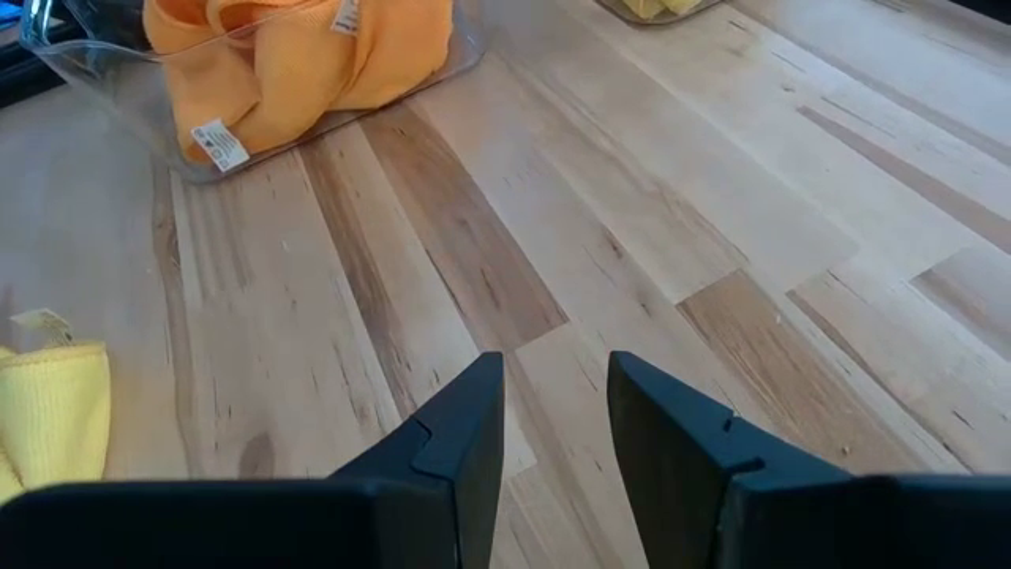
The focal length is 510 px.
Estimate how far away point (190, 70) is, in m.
0.307
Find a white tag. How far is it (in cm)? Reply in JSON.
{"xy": [218, 143], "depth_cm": 32.5}
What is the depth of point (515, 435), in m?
0.216
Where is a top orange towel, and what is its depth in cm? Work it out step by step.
Location: (275, 62)
Endpoints: (166, 80), (424, 80)
Size in the image = 424 - 166 = 258 px
Physical size: about 15.7 cm
Distance = focal length * physical size / size in the image = 510 * 15.7 / 258 = 31.0 cm
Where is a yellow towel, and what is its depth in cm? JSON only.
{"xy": [54, 378], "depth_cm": 22.1}
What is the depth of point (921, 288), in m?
0.222
